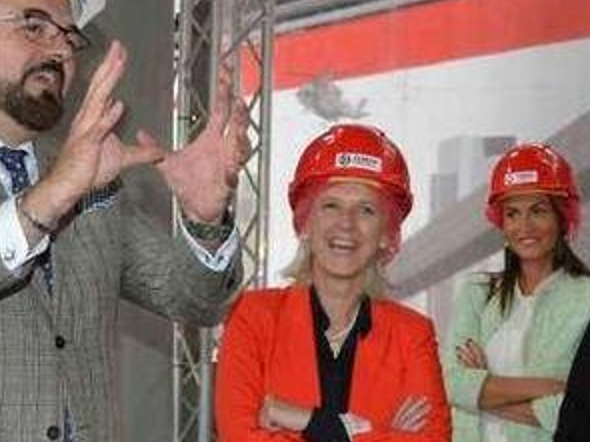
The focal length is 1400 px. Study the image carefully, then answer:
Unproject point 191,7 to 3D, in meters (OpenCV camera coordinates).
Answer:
(-0.49, -1.01, 6.62)

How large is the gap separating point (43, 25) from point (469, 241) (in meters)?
3.80

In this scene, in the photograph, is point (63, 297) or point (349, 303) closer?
point (63, 297)

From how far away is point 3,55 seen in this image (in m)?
2.43

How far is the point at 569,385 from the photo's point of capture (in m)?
3.13

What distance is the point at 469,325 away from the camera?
4.52 meters

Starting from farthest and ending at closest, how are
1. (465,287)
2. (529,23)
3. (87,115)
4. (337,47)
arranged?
1. (337,47)
2. (529,23)
3. (465,287)
4. (87,115)

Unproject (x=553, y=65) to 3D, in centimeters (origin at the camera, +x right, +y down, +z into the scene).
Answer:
(102, -62, 560)

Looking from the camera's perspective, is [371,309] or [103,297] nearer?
[103,297]

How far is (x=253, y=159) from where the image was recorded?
672cm

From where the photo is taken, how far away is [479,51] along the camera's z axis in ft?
19.6

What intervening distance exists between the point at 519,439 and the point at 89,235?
6.77ft

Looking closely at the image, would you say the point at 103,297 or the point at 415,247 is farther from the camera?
the point at 415,247

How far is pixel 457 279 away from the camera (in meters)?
6.09

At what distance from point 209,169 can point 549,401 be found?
6.26ft

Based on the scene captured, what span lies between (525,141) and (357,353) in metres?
2.86

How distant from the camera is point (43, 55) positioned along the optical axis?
244 centimetres

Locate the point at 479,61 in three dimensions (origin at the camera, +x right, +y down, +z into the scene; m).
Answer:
(0.78, -0.68, 5.96)

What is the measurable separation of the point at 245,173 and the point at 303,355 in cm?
362

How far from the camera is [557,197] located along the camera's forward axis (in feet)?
14.6

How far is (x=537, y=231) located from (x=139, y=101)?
2734mm

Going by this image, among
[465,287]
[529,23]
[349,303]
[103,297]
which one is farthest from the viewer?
[529,23]

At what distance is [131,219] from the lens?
8.62 feet
